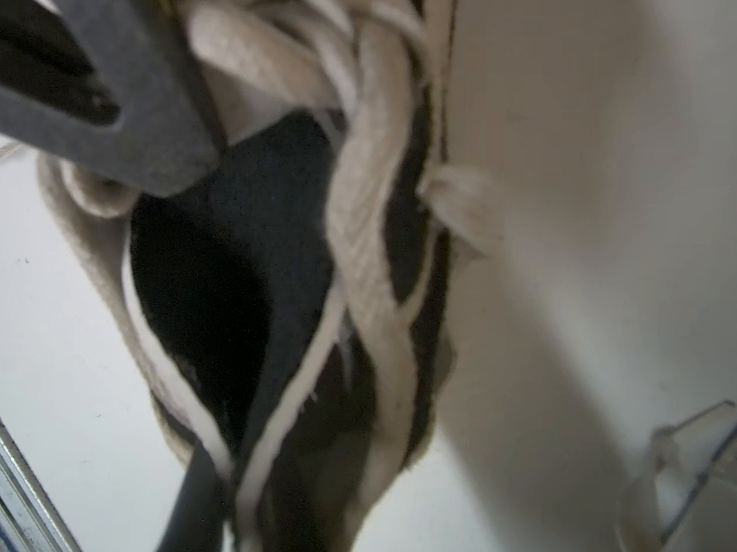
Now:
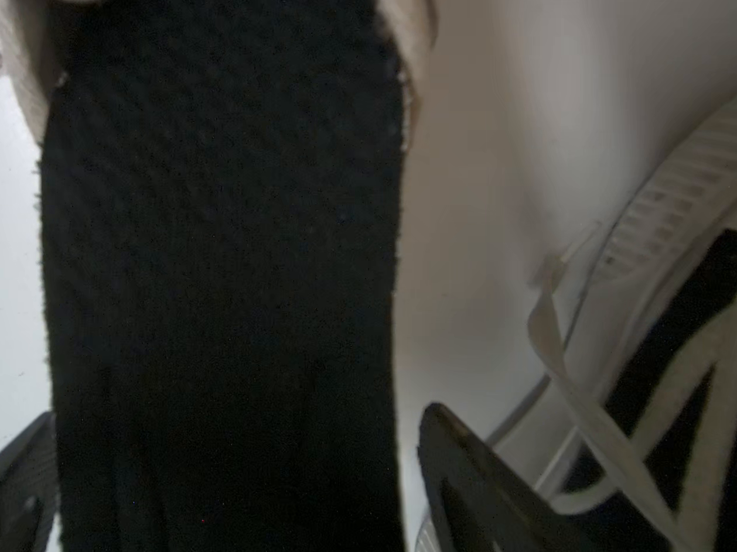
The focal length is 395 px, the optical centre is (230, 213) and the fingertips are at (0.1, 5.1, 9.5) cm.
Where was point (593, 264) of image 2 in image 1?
[718, 450]
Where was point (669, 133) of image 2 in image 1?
out of view
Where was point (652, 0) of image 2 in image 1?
out of view
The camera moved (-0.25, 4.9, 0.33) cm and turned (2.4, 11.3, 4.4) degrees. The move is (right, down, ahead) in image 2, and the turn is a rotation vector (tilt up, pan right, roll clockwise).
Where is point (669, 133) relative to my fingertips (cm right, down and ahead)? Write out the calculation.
Match in image 1: out of view, so can't triangulate
Depth by eye ≈ 14.0 cm
Right of the camera ≈ 15.6 cm
Down from the camera ≈ -2.6 cm
Offset = (right, down, depth) - fingertips = (15.6, -2.6, 14.0) - (0.1, 5.1, 9.5) = (15.5, -7.7, 4.5) cm
Would closing now pinch that exact spot? no
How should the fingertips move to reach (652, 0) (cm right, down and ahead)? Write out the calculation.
Match in image 1: out of view, so can't triangulate
Depth by eye ≈ 13.1 cm
Right of the camera ≈ 14.0 cm
Down from the camera ≈ -6.6 cm
Offset = (right, down, depth) - fingertips = (14.0, -6.6, 13.1) - (0.1, 5.1, 9.5) = (13.9, -11.7, 3.6) cm
Would closing now pinch that exact spot? no
